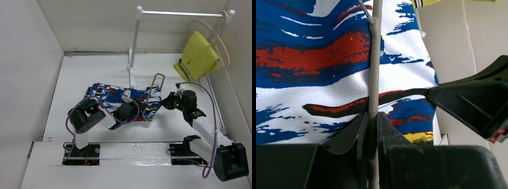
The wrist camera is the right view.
* **deeper object, point (386, 61) vs the trousers located at (303, 62):** Point (386, 61).
* **sensor-to-point (444, 4) distance:** 0.572 meters.
* **more remote of point (310, 39) and point (414, 131):** Point (414, 131).
* **closer: point (475, 67) or point (409, 117):** Point (409, 117).
* **lens-to-point (379, 49) distance:** 0.158 meters.
* **3D distance between the trousers located at (303, 62) and point (409, 117):** 0.115 meters.
